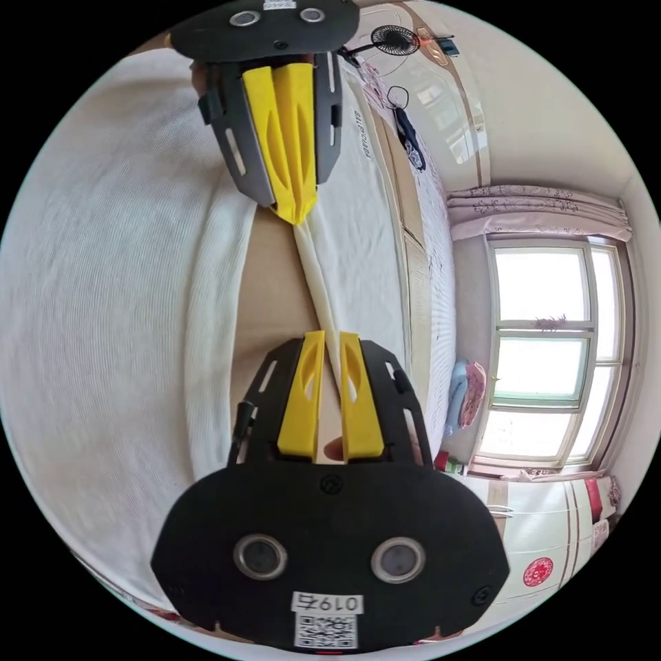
Find which of the point @ 358,241 and pixel 491,390 lies farther from the camera.
Pixel 491,390.

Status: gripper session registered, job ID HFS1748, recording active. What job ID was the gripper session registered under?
The session was registered under job ID HFS1748.

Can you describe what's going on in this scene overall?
A fisheye view shows two black grippers with yellow jaws working over pale cloth spread on a surface in a room. One gripper's jaws are at a narrow fold or strip of the fabric, while the other's are open around it. Off to the right, there is a bright window with a gathered curtain above it.

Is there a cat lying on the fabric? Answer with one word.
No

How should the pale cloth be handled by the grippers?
Pinch it gently along an edge and move it slowly so it doesn't get pulled out of shape.

Is it pixel 429,275 or pixel 492,230 that's farther from the camera?
Pixel 492,230.

